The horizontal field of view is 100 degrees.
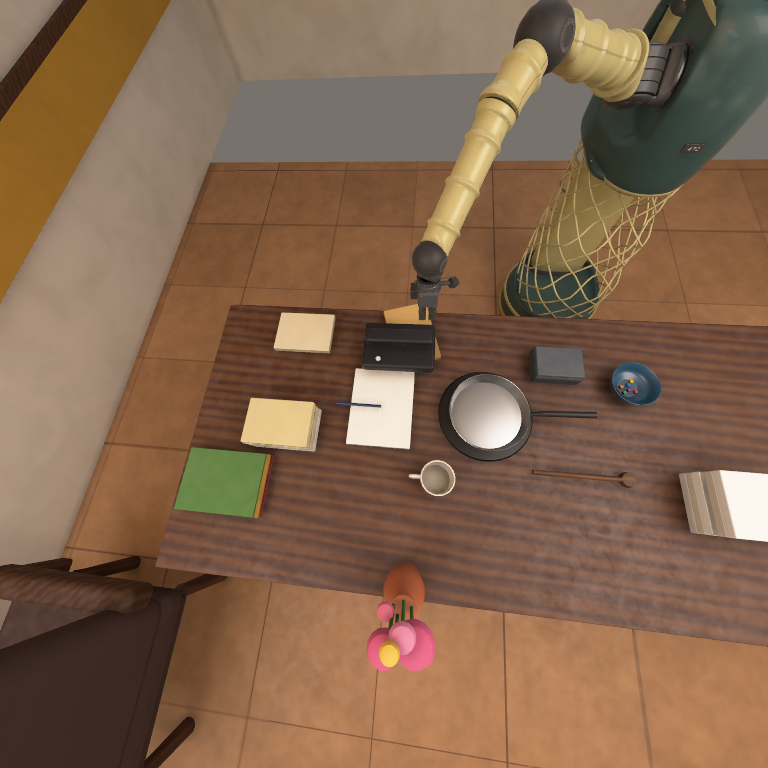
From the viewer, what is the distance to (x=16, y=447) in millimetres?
1578

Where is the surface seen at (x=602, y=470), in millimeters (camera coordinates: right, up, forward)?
(701, -278, 1021)

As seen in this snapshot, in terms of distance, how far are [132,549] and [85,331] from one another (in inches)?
50.80

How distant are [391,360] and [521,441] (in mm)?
515

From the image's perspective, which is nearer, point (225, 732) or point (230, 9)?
point (225, 732)

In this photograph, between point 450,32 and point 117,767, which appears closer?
point 117,767

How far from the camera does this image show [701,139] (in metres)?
0.956

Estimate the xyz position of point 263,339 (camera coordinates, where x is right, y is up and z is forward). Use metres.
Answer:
(-0.482, 0.178, 1.273)

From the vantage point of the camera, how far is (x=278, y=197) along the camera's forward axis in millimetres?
2636

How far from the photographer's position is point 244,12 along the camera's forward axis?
2.740 metres

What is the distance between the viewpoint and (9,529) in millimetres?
1571

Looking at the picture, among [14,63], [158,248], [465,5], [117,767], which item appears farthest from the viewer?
[465,5]

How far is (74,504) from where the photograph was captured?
1870 mm

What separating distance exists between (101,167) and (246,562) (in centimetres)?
241.3

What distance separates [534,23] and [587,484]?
115.0cm

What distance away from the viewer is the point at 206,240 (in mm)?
2536

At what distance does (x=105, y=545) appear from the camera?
182.0 centimetres

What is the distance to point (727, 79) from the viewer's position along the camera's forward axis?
2.730 feet

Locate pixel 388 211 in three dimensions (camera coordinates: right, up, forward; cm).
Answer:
(3.5, 135.5, 249.9)

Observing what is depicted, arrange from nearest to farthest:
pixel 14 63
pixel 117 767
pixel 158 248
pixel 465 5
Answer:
pixel 117 767 < pixel 14 63 < pixel 158 248 < pixel 465 5

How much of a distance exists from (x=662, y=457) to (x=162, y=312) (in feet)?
9.644

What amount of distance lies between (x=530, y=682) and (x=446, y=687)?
39.0 centimetres

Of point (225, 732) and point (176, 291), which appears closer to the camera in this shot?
point (225, 732)
